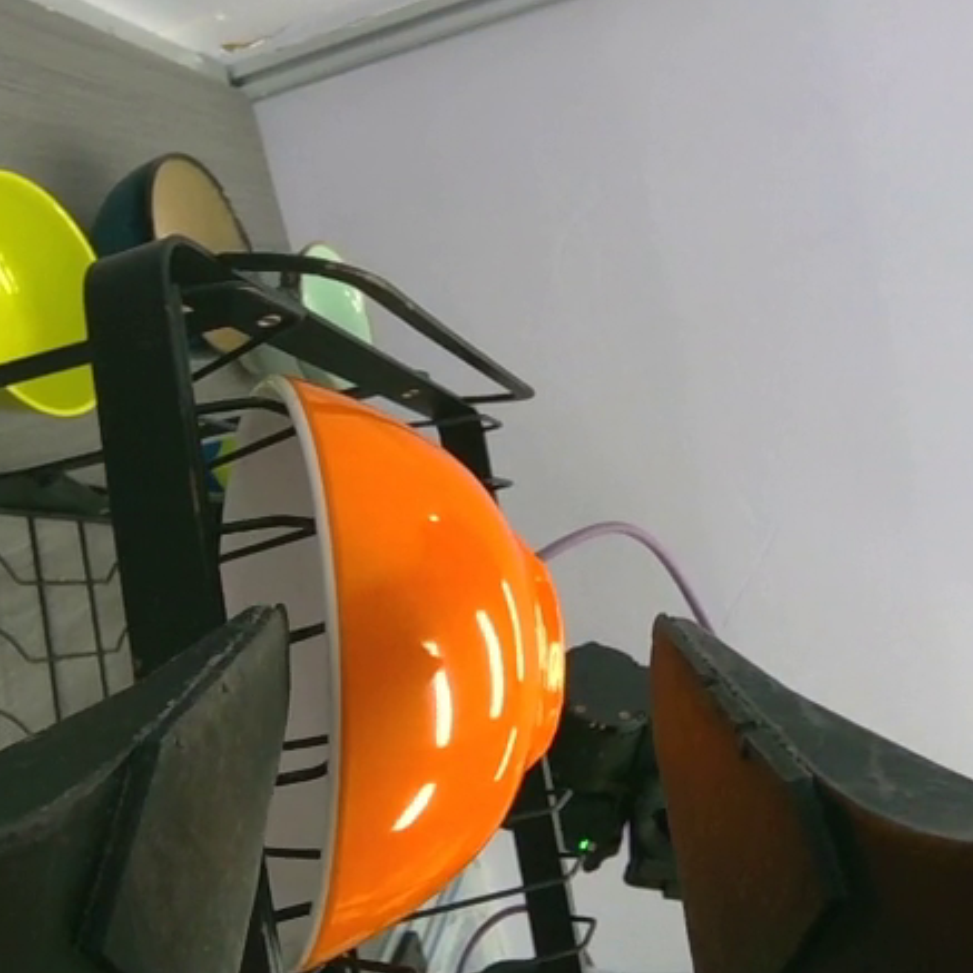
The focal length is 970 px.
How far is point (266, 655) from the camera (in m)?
0.12
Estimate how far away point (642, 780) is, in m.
0.51
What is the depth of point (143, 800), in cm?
7.7
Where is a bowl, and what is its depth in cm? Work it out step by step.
Pixel: (430, 666)
Endpoints: (360, 403), (437, 889)
Size in pixels = √((437 − 360)² + (889 − 403)²) = 492 px
Actual size ≈ 8.9 cm
Depth = focal length × actual size ÷ size in pixels = 970 × 8.9 ÷ 492 = 17.5 cm
